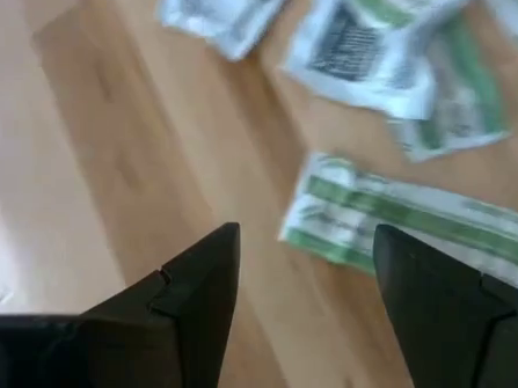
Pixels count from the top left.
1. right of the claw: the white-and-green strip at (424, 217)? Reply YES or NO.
YES
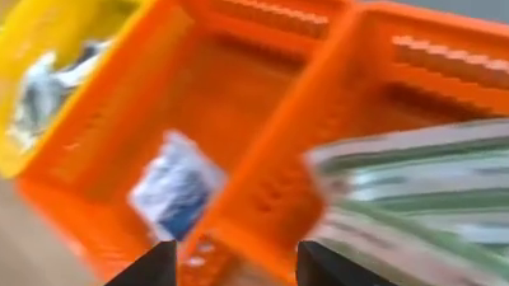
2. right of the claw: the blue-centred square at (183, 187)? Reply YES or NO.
NO
